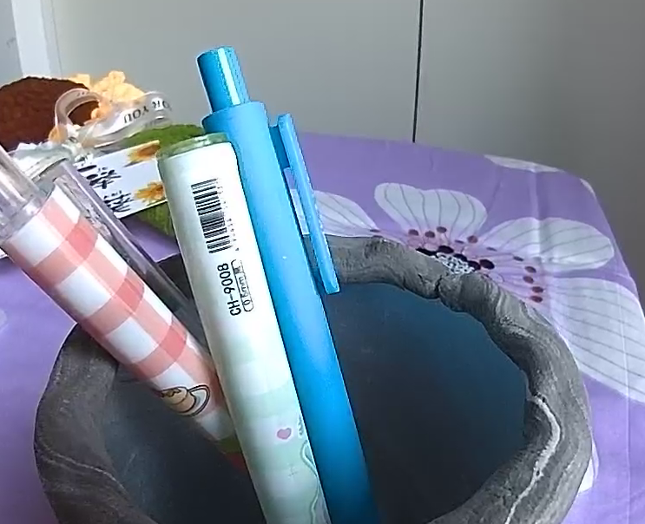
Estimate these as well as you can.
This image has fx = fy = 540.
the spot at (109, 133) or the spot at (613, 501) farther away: the spot at (109, 133)
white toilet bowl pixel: not found
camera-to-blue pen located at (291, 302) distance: 3 inches
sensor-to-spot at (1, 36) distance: 25 inches
